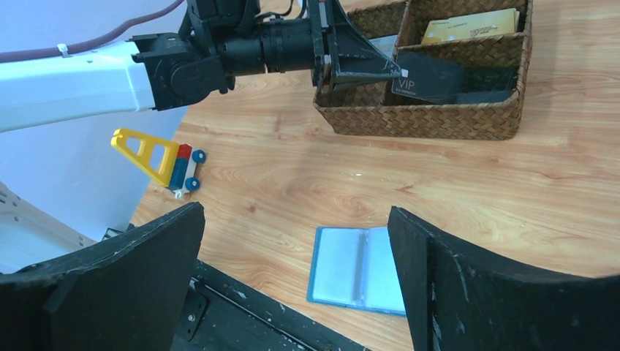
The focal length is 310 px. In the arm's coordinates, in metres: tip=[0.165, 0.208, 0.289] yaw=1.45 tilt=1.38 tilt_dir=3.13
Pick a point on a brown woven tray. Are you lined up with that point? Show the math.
Brown woven tray: pixel (363, 110)
Going straight down, the gripper lands at: (419, 286)
Error right in the picture ≈ -0.025 m
Error up in the picture ≈ 0.219 m
Picture right, in the arm's axes = (cos(yaw), sin(yaw)) = (cos(1.45), sin(1.45)) = (0.121, 0.993)
Picture up, in the arm's axes = (-sin(yaw), cos(yaw)) = (-0.993, 0.121)
Move = error right × picture right + error up × picture up = -0.025 × (0.121, 0.993) + 0.219 × (-0.993, 0.121) = (-0.220, 0.002) m
Goal = tip + move = (0.165, 0.208) + (-0.220, 0.002) = (-0.055, 0.210) m
Distance to move = √((-0.220)² + 0.002²) = 0.220 m
Lined up (within 0.02 m)? 0.220 ≥ 0.02, so no
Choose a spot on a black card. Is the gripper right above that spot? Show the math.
Black card: pixel (431, 83)
Going straight down, the gripper lands at: (419, 286)
Error right in the picture ≈ 0.066 m
Error up in the picture ≈ 0.215 m
Picture right, in the arm's axes = (cos(yaw), sin(yaw)) = (cos(1.45), sin(1.45)) = (0.121, 0.993)
Picture up, in the arm's axes = (-sin(yaw), cos(yaw)) = (-0.993, 0.121)
Move = error right × picture right + error up × picture up = 0.066 × (0.121, 0.993) + 0.215 × (-0.993, 0.121) = (-0.206, 0.092) m
Goal = tip + move = (0.165, 0.208) + (-0.206, 0.092) = (-0.041, 0.300) m
Distance to move = √((-0.206)² + 0.092²) = 0.226 m
Lined up (within 0.02 m)? 0.226 ≥ 0.02, so no
